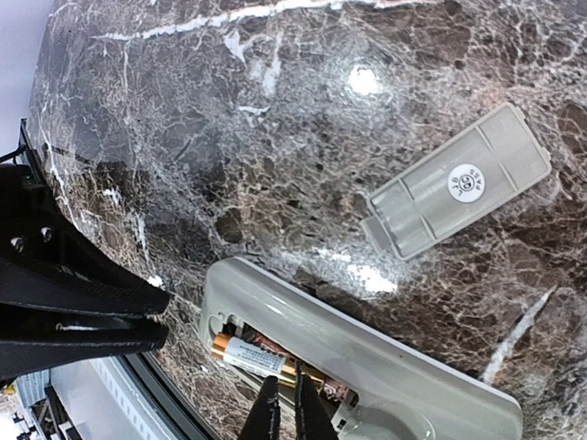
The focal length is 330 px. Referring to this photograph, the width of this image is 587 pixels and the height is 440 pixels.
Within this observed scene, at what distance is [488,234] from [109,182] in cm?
22.7

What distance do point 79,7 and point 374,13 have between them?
338 millimetres

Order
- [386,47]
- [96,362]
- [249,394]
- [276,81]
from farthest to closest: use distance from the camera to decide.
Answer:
[96,362]
[249,394]
[276,81]
[386,47]

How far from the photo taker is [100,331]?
0.10 meters

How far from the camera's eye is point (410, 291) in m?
0.10

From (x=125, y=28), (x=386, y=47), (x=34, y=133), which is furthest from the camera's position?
(x=34, y=133)

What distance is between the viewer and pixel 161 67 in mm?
162

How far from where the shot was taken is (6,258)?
7.9cm

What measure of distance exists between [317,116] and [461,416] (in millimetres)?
108

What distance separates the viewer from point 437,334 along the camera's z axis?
9.6cm

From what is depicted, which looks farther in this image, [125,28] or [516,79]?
[125,28]

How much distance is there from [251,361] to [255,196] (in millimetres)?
65

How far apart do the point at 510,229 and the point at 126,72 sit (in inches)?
9.03

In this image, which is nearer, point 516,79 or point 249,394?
point 516,79

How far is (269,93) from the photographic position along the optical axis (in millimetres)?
123

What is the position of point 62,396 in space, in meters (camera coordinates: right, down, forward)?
(-0.453, 0.348, 0.462)

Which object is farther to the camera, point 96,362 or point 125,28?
point 96,362

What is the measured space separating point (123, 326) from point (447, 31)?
158mm

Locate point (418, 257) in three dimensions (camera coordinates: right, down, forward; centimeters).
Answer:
(4.0, 1.2, 9.8)

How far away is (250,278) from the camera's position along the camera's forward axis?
11.9 cm

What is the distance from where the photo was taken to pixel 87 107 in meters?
0.23

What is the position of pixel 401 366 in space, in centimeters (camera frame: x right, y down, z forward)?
(3.2, 4.3, 8.6)

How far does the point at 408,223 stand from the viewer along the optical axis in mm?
96
